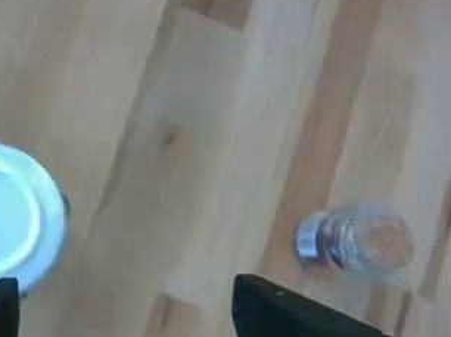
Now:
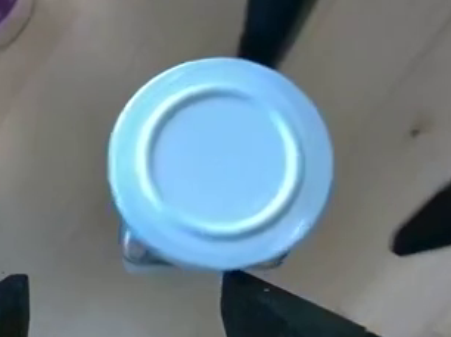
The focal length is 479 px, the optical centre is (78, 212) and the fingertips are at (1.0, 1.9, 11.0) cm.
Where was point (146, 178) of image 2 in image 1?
out of view
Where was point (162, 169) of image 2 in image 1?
out of view
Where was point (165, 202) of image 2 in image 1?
out of view
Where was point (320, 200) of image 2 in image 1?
[59, 231]
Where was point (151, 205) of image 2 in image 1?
out of view
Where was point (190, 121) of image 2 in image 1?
out of view
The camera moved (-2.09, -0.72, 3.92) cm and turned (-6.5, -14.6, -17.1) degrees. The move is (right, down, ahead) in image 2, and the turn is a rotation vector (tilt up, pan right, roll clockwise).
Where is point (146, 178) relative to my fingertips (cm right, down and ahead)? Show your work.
In image 1: out of view, so can't triangulate
Depth ≈ 9.7 cm
Right of the camera = (x − centre x) × depth ÷ focal length = (146 − 78) × 9.7 ÷ 479 = 1.4 cm
Down from the camera = (y − centre y) × depth ÷ focal length = (178 − 212) × 9.7 ÷ 479 = -0.7 cm
Offset = (right, down, depth) − fingertips = (1.4, -0.7, 9.7) − (1.0, 1.9, 11.0) = (0.4, -2.6, -1.3) cm
If I closed now, would that point be between the fingertips? no
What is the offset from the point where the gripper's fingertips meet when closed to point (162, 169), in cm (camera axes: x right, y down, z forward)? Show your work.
In image 1: out of view, so can't triangulate
Depth ≈ 9.7 cm
Right of the camera = (x − centre x) × depth ÷ focal length = (162 − 78) × 9.7 ÷ 479 = 1.7 cm
Down from the camera = (y − centre y) × depth ÷ focal length = (169 − 212) × 9.7 ÷ 479 = -0.9 cm
Offset = (right, down, depth) − fingertips = (1.7, -0.9, 9.7) − (1.0, 1.9, 11.0) = (0.7, -2.8, -1.3) cm
If I closed now, would that point be between the fingertips? no
